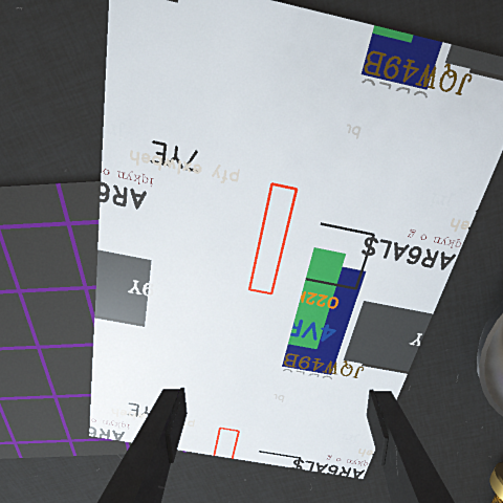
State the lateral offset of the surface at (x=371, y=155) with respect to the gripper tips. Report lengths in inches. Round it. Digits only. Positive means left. -2
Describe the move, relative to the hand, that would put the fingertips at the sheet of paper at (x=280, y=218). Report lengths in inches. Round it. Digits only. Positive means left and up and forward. [0, 2, 4]
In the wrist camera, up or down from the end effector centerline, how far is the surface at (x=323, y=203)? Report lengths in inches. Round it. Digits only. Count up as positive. 2
